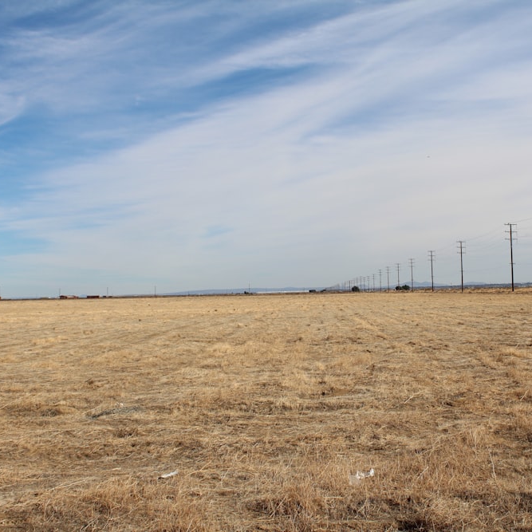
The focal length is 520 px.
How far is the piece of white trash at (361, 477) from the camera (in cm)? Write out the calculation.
Endpoints: (349, 481), (374, 469)
Real size ≈ 33.5 cm
Size in the image = √((374 − 349)² + (481 − 469)²) = 28 px
Depth = focal length × real size / size in the image = 520 × 33.5 / 28 = 622.1 cm
